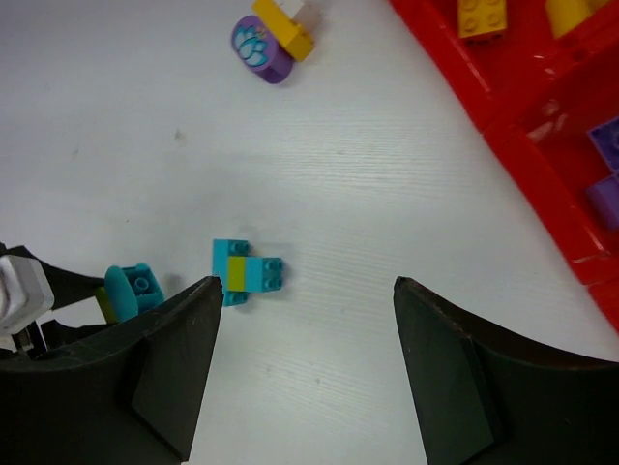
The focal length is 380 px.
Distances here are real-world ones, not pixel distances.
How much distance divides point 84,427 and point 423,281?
277 mm

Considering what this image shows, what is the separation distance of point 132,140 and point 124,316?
223mm

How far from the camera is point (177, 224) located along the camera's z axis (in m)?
0.428

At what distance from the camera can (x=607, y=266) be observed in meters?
0.216

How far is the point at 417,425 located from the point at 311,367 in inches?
3.90

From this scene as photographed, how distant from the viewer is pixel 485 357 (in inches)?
2.82

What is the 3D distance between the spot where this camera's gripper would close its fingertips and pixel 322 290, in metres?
0.199

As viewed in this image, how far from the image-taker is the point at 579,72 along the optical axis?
8.25 inches

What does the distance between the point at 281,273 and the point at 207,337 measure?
0.763 ft

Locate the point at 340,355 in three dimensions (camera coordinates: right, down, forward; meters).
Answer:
(0.030, 0.108, 0.333)

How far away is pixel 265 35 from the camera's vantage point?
0.352 metres

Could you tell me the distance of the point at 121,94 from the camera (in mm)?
486

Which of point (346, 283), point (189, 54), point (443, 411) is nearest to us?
point (443, 411)

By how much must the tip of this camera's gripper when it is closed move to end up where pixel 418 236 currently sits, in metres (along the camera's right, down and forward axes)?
(0.091, -0.016, 0.161)

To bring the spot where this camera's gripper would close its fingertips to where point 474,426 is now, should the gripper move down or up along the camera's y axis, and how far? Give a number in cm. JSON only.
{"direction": "down", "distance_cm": 1.8}

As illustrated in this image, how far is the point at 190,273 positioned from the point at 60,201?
0.859 feet

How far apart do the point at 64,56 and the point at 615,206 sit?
67.5 cm

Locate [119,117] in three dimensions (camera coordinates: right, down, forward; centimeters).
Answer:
(-23.9, -14.5, 48.5)

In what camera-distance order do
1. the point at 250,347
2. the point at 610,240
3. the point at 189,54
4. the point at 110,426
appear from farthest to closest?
the point at 189,54 > the point at 250,347 > the point at 610,240 > the point at 110,426

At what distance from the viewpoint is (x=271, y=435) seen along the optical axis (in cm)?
35.9

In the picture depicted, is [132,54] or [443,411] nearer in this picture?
[443,411]

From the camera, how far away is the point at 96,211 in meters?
0.494

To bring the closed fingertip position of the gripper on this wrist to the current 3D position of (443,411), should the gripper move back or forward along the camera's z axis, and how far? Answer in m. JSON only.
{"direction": "back", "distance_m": 0.055}

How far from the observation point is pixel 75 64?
53.6 cm

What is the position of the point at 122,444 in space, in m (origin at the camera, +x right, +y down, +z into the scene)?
(-0.036, 0.042, 0.074)

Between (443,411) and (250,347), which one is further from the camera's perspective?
(250,347)

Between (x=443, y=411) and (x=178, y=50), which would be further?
(x=178, y=50)
